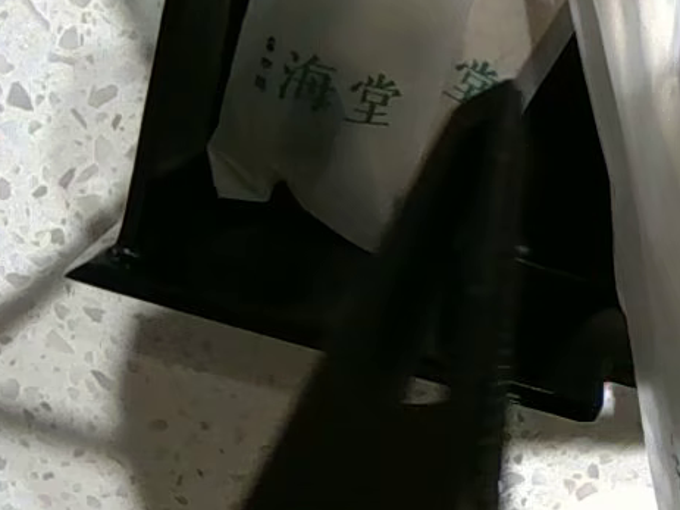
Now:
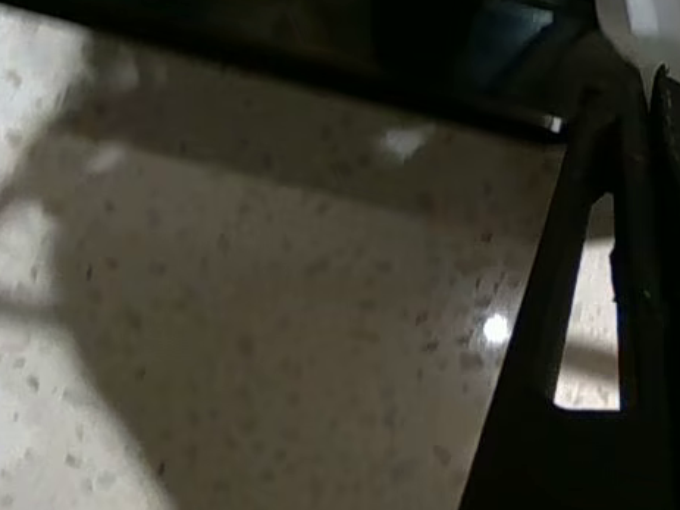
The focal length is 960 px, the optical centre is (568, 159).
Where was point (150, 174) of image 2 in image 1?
[242, 398]
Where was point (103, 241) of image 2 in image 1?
[195, 453]
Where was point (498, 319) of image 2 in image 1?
out of view
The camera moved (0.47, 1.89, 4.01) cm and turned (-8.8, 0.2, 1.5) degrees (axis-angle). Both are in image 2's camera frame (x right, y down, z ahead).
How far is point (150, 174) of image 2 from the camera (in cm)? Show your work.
Same point in image 1: (242, 398)
Lens distortion: small
Without the rotation = (242, 398) rotated by (8.8, -0.2, -1.5) degrees = (251, 254)
Parallax in x = 251 − 150 = 101 px
Pixels from centre = 251 − 568 = -317 px
Depth = (focal length × move right − pixels from centre × move ahead) ÷ parallax = (960 × 0.47 − (-317) × 4.01) ÷ 101 = (451.2 − (-1271.17)) ÷ 101 = 1722.37 ÷ 101 = 17.1 cm
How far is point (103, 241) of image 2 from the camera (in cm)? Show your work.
Same point in image 1: (195, 453)
Lens distortion: small
Without the rotation = (195, 453) rotated by (8.8, -0.2, -1.5) degrees = (210, 307)
Parallax in x = 210 − 103 = 107 px
Pixels from centre = 210 − 568 = -358 px
Depth = (focal length × move right − pixels from centre × move ahead) ÷ parallax = (960 × 0.47 − (-358) × 4.01) ÷ 107 = (451.2 − (-1435.58)) ÷ 107 = 1886.78 ÷ 107 = 17.6 cm
